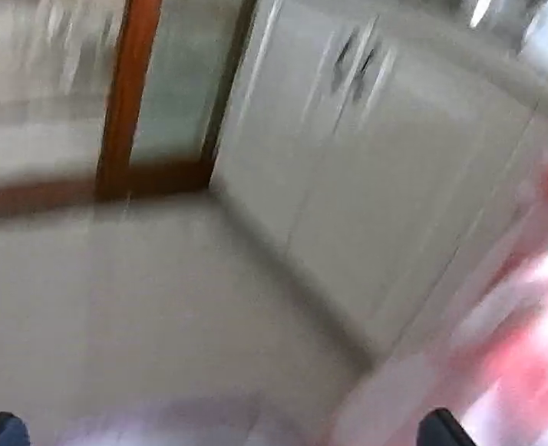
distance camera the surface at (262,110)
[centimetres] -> around 121.2 centimetres
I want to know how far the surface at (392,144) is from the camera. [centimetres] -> around 91.1 centimetres
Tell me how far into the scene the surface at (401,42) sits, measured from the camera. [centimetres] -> around 84.5 centimetres
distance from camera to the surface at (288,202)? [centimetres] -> around 117.8 centimetres
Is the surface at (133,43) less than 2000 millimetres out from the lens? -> yes
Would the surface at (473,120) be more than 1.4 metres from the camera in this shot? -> no
